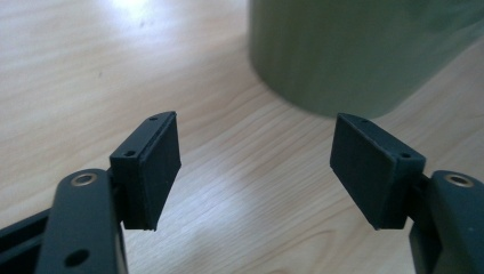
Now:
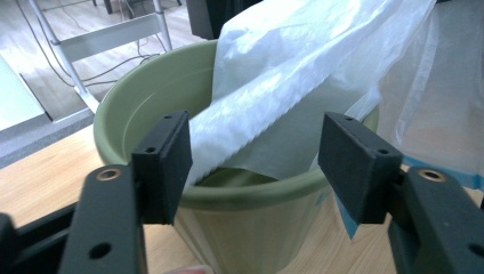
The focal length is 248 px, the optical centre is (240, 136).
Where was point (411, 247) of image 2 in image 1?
on the gripper
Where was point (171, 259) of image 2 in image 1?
[228, 76]
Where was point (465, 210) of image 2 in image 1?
on the gripper
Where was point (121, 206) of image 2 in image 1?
on the gripper
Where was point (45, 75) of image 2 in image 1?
out of view
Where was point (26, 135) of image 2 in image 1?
out of view
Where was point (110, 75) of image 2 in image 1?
out of view
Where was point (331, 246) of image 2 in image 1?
[437, 113]
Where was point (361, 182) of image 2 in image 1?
on the gripper
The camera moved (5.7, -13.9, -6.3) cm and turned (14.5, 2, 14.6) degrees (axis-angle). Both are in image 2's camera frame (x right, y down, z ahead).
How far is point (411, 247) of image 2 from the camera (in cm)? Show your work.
In image 1: it moves with the camera, so can't triangulate
Depth by eye ≈ 6.0 cm
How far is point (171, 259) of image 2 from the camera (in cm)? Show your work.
In image 1: (228, 76)
Lens distortion: small
Corrected for the turn = (228, 76) rotated by (-14.5, -2, -14.6) degrees = (213, 145)
Shift in y = 145 - 259 = -114 px
Pixels from centre = 145 - 136 = 9 px
Depth = (focal length × move down - pixels from centre × move ahead) / shift = (248 × (-13.9) - 9 × (-6.3)) / (-114) = (-3447.2 - (-56.7)) / (-114) = -3390.5 / (-114) = 29.7 cm
